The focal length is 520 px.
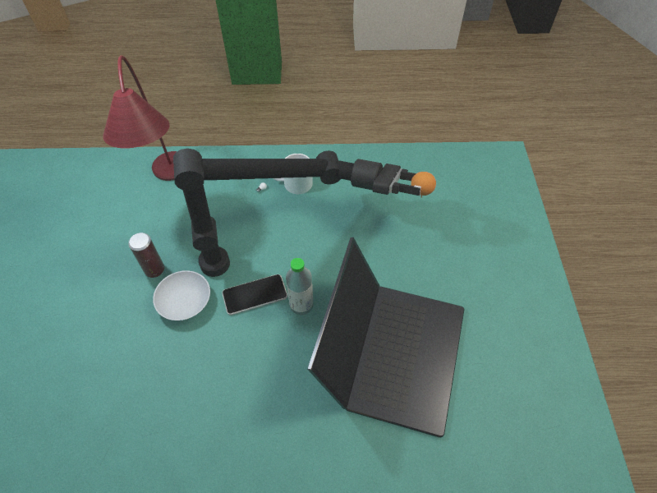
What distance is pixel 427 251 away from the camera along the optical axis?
1380 millimetres

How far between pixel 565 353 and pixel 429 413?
0.365m

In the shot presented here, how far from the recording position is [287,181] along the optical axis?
1.470 meters

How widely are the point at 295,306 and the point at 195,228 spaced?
0.298 metres

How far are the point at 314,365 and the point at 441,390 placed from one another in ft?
1.078

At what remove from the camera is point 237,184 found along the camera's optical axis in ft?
4.977

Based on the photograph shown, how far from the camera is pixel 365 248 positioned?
4.550 ft

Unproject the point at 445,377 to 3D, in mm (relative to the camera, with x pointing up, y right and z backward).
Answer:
(-297, 265, -1173)

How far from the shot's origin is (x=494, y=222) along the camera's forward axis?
1.434 m

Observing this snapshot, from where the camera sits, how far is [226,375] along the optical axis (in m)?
1.190

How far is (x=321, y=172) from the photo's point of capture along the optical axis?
4.243 feet

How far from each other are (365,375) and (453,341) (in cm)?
22.7

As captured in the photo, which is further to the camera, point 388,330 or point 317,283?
point 317,283

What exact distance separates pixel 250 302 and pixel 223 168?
361 millimetres

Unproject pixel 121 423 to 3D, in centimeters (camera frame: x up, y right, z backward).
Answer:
(-38.7, -45.2, -113.1)

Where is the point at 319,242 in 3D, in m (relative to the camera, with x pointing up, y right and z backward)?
(0.010, -0.023, -1.398)

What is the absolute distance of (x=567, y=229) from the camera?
2.333 m

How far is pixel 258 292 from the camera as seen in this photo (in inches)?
51.35

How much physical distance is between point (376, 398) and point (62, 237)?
3.102 feet

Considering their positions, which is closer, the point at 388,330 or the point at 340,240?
the point at 388,330
